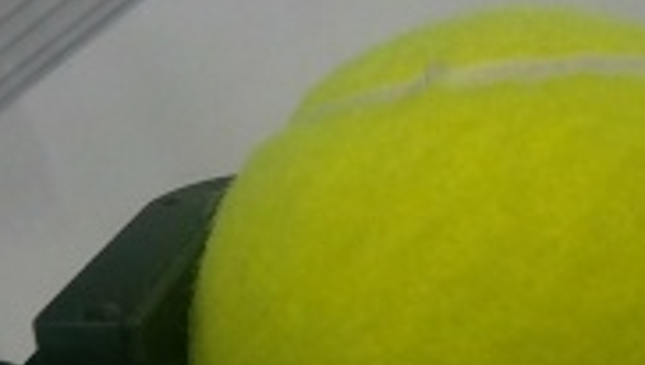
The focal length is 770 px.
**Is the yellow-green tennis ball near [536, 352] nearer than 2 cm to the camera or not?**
no

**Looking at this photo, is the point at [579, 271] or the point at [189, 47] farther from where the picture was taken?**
the point at [189, 47]

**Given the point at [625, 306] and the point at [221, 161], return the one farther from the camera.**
the point at [221, 161]

